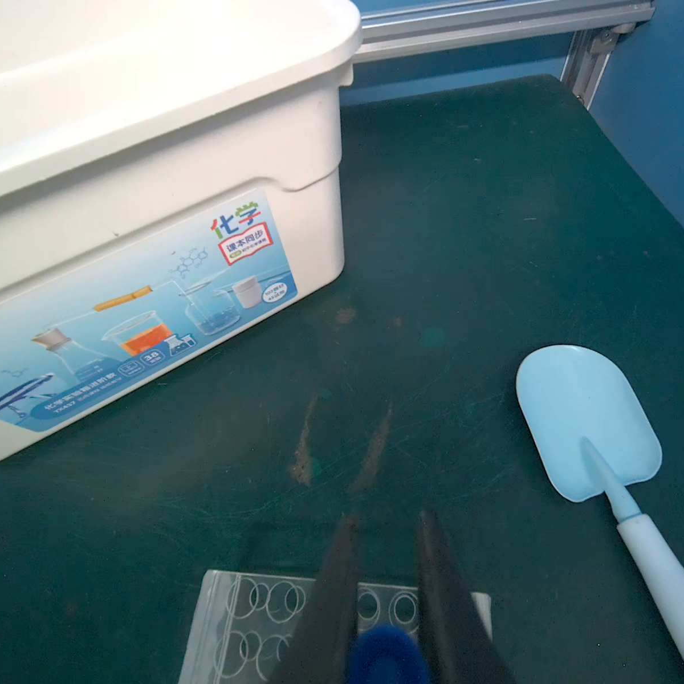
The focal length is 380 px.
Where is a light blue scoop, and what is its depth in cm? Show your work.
Position in the image: (587, 421)
Edges: (540, 455), (640, 406)
Apparent size = √((640 - 540)² + (455 - 406)²) = 111 px
Physical size ≈ 7.2 cm
Depth = focal length × physical size / apparent size = 380 × 7.2 / 111 = 24.6 cm
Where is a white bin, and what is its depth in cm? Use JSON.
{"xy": [86, 158], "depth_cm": 14.0}
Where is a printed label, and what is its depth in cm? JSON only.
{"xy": [86, 336], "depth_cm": 20.8}
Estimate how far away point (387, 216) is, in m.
0.353
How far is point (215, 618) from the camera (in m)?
0.175
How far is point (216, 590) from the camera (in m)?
0.180
